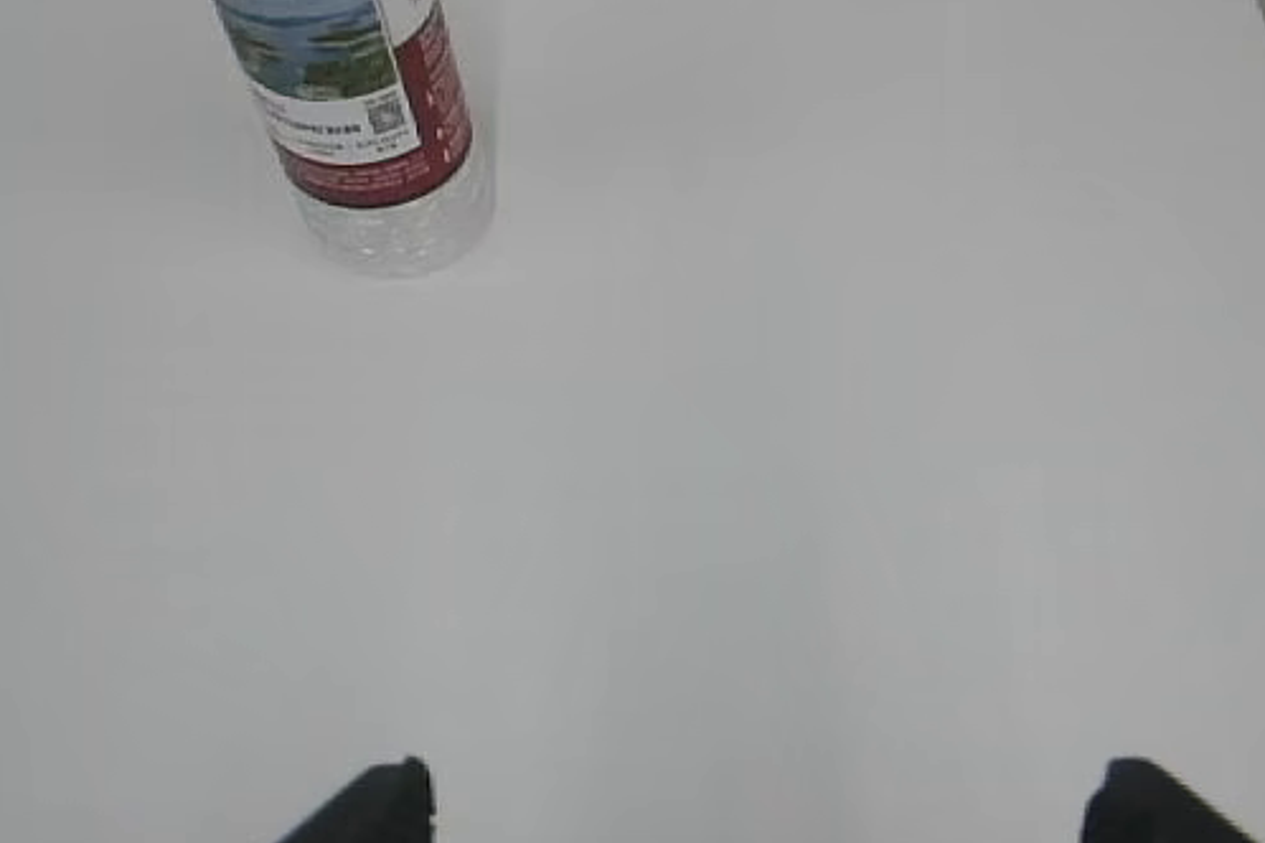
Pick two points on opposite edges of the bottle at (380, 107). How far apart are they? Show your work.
Real span ≈ 5.8 cm
Opposite edges: (273, 139), (461, 83)
Span in the image = √((461 - 273)² + (139 - 83)²) = 196 px
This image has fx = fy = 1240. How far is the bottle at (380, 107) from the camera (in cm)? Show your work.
Distance = focal length × real span / span in the image = 1240 × 5.8 / 196 = 36.7 cm
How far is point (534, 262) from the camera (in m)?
0.429
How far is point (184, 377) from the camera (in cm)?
40.2
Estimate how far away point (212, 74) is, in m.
0.467
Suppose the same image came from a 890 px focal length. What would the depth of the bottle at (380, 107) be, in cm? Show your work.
Distance = focal length × real span / span in the image = 890 × 5.8 / 196 = 26.3 cm
